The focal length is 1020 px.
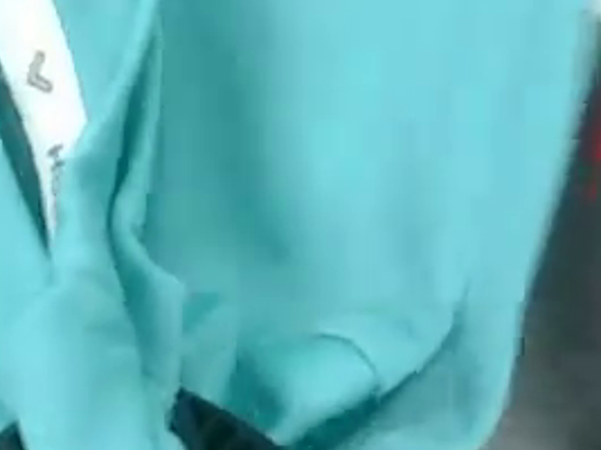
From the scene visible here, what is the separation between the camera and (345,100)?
0.164 meters

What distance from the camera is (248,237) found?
0.529 ft

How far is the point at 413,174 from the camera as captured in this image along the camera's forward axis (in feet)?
0.535

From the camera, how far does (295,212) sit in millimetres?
162

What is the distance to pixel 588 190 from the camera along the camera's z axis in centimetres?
18.5

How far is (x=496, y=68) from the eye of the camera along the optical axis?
0.164 meters

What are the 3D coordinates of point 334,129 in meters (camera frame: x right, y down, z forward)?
(0.005, -0.015, 0.164)

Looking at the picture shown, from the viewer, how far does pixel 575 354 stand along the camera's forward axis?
0.622 feet

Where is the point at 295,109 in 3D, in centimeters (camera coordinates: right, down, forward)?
(-0.1, -1.8, 16.4)

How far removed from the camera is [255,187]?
0.163 meters

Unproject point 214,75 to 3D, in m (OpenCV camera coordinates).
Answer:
(-0.014, -0.024, 0.162)

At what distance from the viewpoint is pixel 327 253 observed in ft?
0.529

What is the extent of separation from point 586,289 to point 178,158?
77mm
